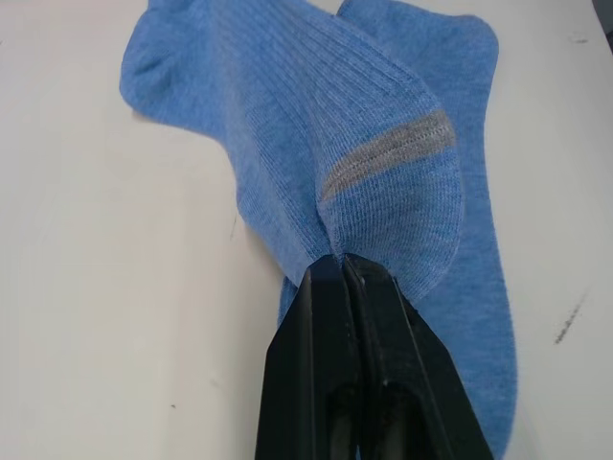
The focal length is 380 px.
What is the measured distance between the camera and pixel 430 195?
105mm

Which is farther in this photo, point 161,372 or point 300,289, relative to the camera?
point 161,372

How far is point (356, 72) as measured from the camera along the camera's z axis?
108 mm

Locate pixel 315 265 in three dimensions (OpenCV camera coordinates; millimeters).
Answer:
(2, 8, 83)

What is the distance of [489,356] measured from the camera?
11.4 centimetres

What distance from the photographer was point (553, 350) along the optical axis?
0.394 feet

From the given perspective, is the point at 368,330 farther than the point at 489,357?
No

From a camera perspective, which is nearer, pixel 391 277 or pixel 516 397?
pixel 391 277

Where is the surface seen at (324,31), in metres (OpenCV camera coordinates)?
(0.005, -0.060, 0.113)

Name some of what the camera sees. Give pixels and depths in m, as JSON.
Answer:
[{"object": "blue fabric", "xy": [335, 172], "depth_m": 0.104}]

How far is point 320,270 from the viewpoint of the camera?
3.20 inches

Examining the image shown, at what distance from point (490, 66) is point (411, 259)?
11.8cm

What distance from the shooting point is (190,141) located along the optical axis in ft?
0.627

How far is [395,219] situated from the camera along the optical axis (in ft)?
0.336

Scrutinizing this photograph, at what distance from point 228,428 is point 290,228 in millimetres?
77

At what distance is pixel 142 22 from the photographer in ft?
0.629

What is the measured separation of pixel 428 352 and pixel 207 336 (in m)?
0.105
